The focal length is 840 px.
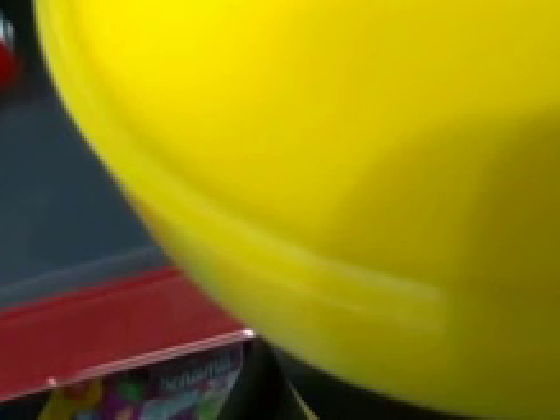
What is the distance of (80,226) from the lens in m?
0.38

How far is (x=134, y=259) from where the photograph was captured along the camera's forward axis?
352mm

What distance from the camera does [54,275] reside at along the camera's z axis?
36.6 cm

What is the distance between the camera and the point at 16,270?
0.38m

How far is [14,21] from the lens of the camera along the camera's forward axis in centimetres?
51.3

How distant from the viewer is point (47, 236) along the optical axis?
0.39 m
